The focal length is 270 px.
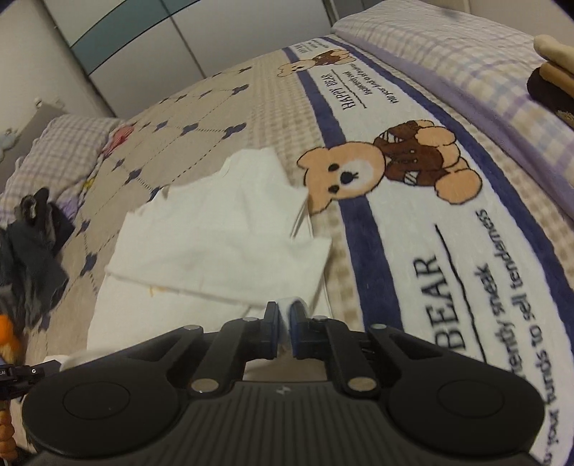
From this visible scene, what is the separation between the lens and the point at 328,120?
42.5 centimetres

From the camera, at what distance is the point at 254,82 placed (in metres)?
0.725

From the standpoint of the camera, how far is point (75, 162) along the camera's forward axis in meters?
0.761

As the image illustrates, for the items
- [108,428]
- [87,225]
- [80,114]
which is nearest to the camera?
[108,428]

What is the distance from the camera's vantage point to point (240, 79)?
811 mm

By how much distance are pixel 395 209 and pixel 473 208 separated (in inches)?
3.55

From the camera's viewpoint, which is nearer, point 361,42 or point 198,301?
point 198,301

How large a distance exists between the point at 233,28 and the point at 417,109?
4.753 ft

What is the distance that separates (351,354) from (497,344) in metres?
0.178

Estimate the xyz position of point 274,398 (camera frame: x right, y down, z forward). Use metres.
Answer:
(-0.002, 0.035, 0.053)

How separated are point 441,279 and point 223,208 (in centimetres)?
27.9

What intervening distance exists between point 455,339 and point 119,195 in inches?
28.56

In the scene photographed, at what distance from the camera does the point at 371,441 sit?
0.125 feet

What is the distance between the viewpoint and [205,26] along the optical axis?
1.166 meters

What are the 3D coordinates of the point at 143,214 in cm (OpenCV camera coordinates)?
(-24.7, -5.1, 42.8)

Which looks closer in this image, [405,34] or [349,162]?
[349,162]

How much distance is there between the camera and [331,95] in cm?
48.9

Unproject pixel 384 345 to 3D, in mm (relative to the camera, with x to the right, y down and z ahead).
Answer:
(31, 31, 74)

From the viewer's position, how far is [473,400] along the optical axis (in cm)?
4.1

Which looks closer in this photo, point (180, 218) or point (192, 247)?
point (192, 247)

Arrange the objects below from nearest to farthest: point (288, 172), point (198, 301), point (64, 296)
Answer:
1. point (198, 301)
2. point (288, 172)
3. point (64, 296)

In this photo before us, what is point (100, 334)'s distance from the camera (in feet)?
0.996

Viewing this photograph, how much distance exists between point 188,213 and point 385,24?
2.484 ft
